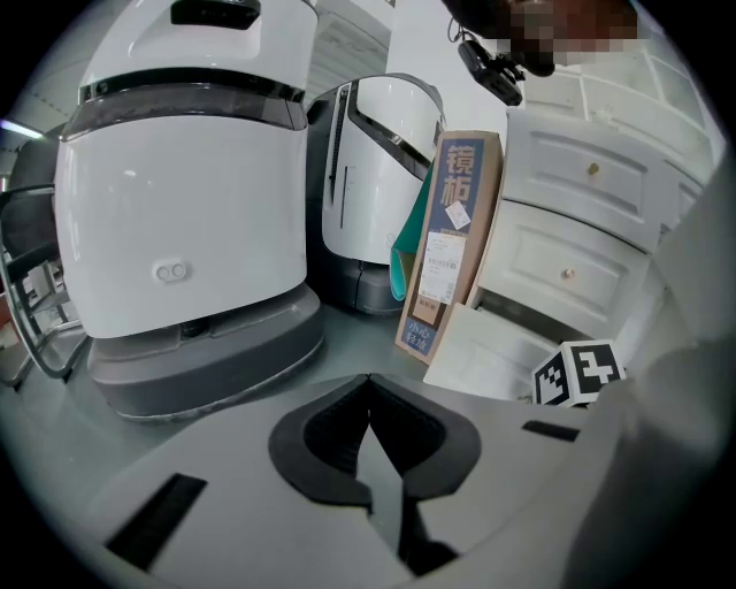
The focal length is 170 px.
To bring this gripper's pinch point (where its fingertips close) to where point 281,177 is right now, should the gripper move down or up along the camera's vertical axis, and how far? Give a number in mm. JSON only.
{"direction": "up", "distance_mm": 269}

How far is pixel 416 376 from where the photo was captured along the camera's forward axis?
0.506 meters

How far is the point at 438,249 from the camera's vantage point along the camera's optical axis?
43.0 centimetres

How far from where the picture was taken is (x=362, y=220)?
0.594 metres

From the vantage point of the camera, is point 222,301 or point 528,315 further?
point 528,315

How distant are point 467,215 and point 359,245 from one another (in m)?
0.379

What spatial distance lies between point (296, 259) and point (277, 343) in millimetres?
189

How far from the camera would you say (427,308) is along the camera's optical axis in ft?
1.628

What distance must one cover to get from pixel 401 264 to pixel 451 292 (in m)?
0.174

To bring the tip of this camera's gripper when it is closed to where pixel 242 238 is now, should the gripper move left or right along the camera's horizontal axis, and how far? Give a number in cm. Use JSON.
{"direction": "left", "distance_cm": 21.9}

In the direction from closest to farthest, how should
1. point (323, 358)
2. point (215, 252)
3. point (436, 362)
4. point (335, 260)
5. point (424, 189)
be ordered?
1. point (215, 252)
2. point (436, 362)
3. point (424, 189)
4. point (323, 358)
5. point (335, 260)

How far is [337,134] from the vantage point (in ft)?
1.780

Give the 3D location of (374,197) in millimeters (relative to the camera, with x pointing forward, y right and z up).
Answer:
(555, 23, 331)

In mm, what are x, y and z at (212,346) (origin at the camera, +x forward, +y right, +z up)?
(245, -279, -96)

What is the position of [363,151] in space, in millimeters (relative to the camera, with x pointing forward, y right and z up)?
(514, -13, 502)

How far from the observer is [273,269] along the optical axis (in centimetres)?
32.2

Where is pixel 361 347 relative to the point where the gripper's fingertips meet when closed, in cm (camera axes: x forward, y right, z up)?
(48.5, -2.9, -13.9)

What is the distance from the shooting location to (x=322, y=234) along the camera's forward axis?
2.325 feet

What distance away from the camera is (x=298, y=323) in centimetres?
37.5

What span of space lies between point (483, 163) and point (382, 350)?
2.015 ft

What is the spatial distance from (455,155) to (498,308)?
0.397 metres

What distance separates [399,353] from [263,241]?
0.529 metres

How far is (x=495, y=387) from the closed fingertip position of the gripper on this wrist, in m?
0.297

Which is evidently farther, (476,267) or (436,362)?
(476,267)

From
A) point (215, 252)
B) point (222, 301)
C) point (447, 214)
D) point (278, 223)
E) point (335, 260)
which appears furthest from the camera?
point (335, 260)

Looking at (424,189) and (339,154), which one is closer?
(424,189)

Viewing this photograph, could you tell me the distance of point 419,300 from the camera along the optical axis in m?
0.509
